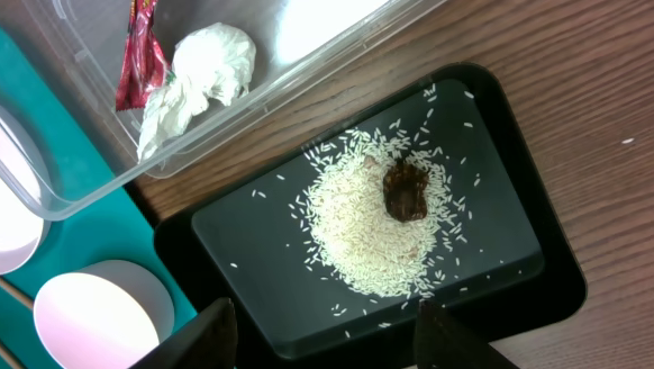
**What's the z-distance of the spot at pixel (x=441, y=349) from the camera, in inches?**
3.0 in

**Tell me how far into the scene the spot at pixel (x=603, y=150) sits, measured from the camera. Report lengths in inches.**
9.6 in

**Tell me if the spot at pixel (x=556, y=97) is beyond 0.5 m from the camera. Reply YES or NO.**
NO

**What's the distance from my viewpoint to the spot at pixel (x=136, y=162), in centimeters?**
30.3 cm

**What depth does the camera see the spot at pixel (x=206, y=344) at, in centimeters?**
7.3 cm

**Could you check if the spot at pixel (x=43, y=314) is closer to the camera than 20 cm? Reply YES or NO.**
NO

